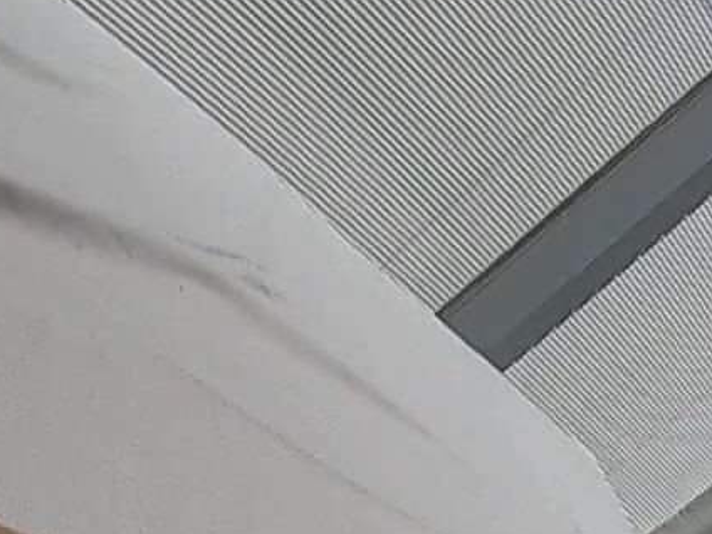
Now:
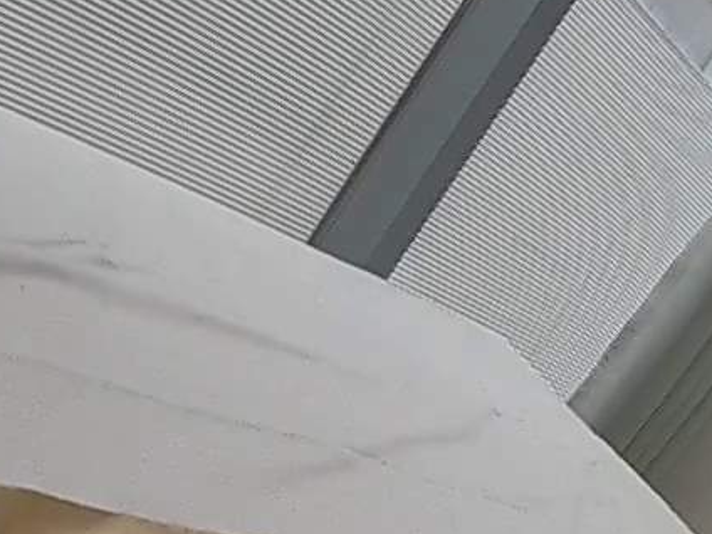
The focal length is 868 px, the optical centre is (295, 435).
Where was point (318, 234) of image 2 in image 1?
[446, 311]
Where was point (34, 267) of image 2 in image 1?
[191, 273]
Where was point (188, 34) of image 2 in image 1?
[377, 85]
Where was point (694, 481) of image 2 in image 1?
out of view
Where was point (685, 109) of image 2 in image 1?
out of view
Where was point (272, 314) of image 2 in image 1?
[395, 384]
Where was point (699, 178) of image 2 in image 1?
out of view
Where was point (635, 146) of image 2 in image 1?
out of view
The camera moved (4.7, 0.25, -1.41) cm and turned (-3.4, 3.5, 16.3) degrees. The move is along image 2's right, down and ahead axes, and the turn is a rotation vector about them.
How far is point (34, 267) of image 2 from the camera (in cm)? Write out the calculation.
Match in image 1: (191, 273)
Lens distortion: too large to triangulate
Depth ≈ 63.7 cm
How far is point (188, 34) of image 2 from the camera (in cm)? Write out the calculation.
Match in image 1: (377, 85)
Lens distortion: too large to triangulate
Depth ≈ 123.1 cm
